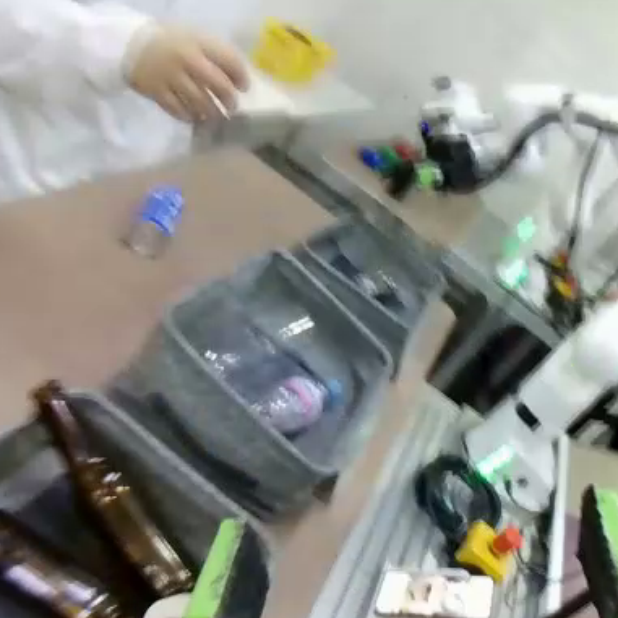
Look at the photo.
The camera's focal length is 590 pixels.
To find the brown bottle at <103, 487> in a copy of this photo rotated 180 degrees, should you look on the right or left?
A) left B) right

B)

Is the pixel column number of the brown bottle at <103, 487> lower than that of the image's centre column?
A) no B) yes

B)

